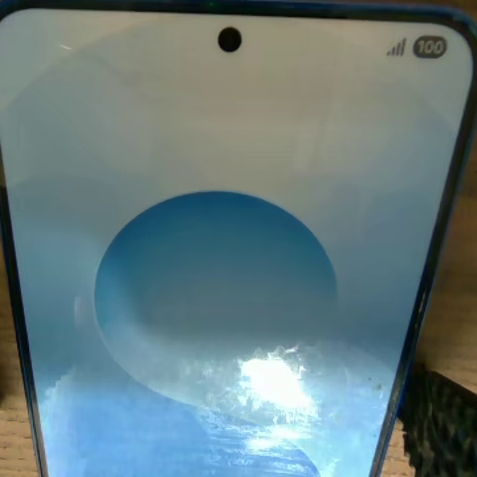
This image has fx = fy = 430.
In the wrist camera image, what side-to-side and up-down translation aligns the tool tip with the phone at x=229, y=138? Measure in centimetres. Digits only. Use signs: + is right and down.
[0.5, -5.6]
